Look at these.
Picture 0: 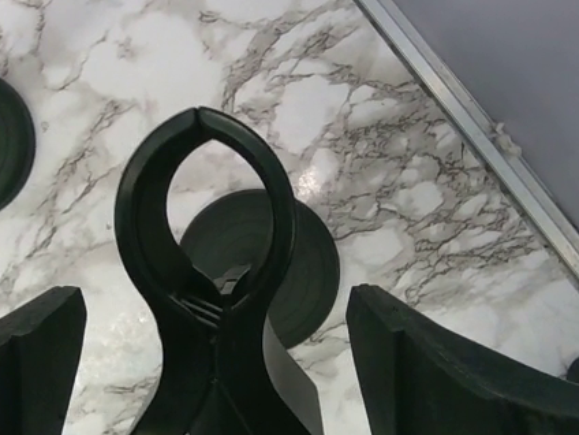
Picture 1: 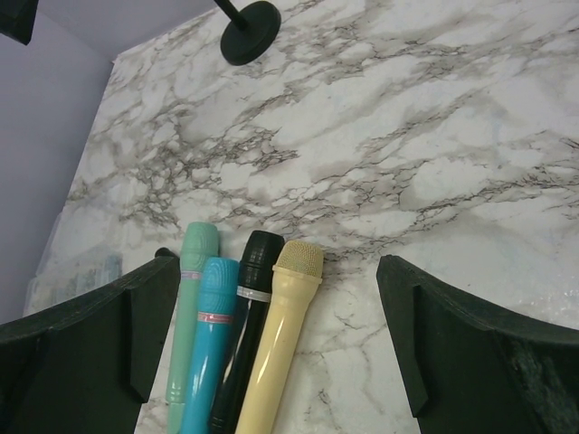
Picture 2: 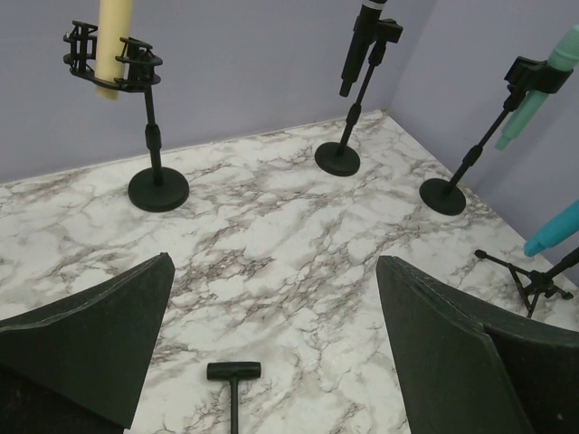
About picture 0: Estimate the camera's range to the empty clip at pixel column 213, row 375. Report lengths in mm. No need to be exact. around 131 millimetres
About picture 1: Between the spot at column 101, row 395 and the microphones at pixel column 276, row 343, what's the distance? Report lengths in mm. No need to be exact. around 251 millimetres
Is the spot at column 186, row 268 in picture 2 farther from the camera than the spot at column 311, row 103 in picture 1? yes
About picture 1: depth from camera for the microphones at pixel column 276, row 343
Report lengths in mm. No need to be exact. around 326 millimetres
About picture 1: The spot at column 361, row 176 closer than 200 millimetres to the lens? no
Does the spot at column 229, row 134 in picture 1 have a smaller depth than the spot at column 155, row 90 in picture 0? no
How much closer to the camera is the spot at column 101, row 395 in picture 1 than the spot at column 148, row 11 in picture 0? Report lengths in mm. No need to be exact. 279 millimetres
